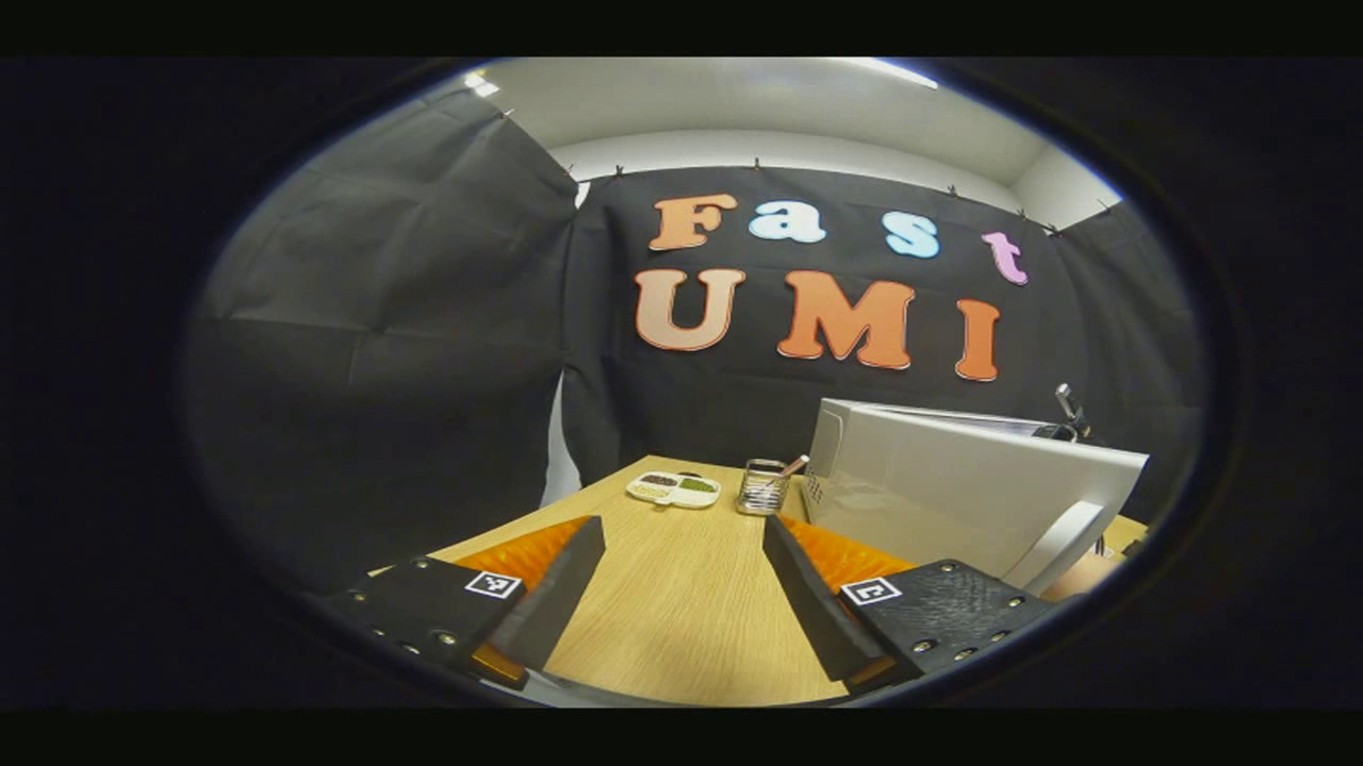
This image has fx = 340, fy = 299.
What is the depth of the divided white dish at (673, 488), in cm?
65.0
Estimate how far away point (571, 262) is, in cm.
108.2
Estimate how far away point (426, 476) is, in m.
0.628
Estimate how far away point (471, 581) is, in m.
0.073
